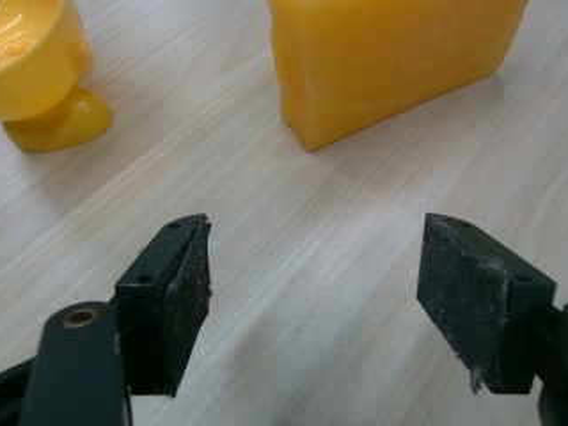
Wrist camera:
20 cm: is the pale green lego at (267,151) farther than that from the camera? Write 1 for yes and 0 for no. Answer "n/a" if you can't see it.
n/a
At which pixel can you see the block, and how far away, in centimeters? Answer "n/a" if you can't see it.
(391,57), 15 cm
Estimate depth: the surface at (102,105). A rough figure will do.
From the lens, the surface at (102,105) is about 19 cm away.
